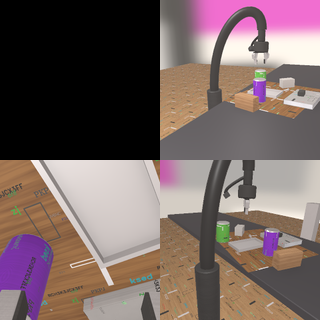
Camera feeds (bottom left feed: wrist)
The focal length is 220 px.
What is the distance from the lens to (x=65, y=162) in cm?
24.0

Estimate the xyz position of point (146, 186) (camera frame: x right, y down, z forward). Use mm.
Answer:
(75, -60, 249)

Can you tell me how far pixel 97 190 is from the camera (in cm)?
25.6

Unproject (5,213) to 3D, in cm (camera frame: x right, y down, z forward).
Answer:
(-9.5, -3.3, 28.7)

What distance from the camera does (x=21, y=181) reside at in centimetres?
26.0

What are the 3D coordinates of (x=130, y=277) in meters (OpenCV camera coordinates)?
(0.077, 0.058, 0.337)

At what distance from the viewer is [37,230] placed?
0.299 m

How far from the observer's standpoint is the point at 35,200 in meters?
0.273

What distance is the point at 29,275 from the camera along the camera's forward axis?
0.800 feet

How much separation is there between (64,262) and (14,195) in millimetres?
117

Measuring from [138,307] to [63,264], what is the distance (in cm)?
13.2

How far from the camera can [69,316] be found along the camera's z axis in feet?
1.321

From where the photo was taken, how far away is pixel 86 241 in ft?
0.931

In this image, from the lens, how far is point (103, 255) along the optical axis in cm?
31.1
